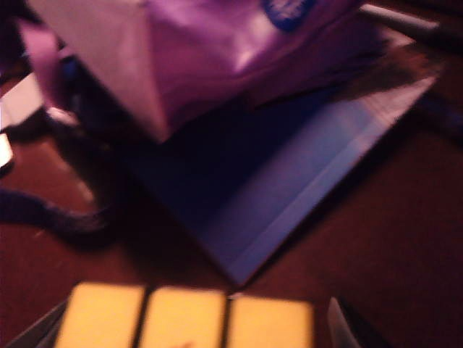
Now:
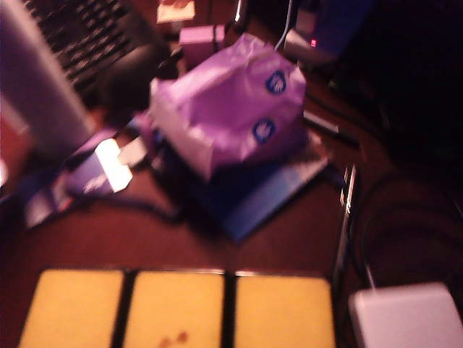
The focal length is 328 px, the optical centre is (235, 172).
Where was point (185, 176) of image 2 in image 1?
[120, 138]
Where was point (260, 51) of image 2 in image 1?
out of view
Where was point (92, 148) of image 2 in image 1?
out of view
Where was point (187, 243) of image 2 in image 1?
hidden
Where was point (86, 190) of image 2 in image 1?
out of view
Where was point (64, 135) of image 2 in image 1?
out of view
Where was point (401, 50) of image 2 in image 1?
out of view
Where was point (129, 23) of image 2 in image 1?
out of view
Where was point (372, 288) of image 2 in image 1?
out of view
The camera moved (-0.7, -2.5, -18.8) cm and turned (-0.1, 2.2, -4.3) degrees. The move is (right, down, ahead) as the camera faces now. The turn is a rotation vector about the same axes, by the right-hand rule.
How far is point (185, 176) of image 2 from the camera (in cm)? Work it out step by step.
Match in image 1: (120, 138)
Lens distortion: small
Corrected for the turn = (120, 138) rotated by (0.1, -2.2, 4.3) degrees = (109, 128)
Disparity in x = 109 - 185 = -76 px
Pixels from centre = 109 - 235 = -126 px
Depth = (focal length * move right - pixels from centre * move ahead) / disparity = (328 * (-0.7) - (-126) * (-18.8)) / (-76) = (-229.6 - 2368.8) / (-76) = -2598.4 / (-76) = 34.2 cm
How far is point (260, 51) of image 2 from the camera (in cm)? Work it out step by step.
Match in image 1: out of view, so can't triangulate
Depth: about 32.9 cm
